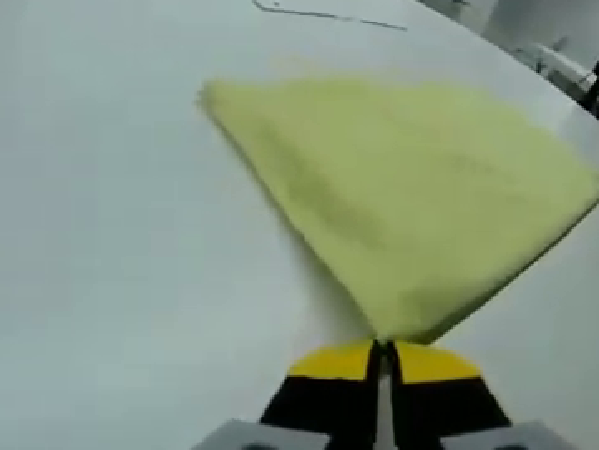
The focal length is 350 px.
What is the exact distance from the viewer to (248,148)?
8.12 inches

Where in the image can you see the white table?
(32,171)

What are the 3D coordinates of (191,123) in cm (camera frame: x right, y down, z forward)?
(-7.3, -6.4, 21.6)

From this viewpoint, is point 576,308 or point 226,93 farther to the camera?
point 226,93

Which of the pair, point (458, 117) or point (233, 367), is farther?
point (458, 117)

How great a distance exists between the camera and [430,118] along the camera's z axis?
282 millimetres

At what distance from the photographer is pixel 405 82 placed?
351mm

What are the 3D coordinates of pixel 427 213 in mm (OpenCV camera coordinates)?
(73, -6, 192)

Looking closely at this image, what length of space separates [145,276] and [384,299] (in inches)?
4.07

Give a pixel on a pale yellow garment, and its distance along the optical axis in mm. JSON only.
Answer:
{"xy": [405, 188], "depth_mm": 204}

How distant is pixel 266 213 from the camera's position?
0.18 metres

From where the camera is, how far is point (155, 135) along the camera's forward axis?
0.20 meters

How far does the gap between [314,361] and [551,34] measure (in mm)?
5363

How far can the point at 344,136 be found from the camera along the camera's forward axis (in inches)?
9.02

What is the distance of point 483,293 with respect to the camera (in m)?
0.16

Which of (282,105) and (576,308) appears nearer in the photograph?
(576,308)

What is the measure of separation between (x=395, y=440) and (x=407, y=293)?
0.07 metres

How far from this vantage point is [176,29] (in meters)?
0.33

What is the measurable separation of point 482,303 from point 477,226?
0.06 meters
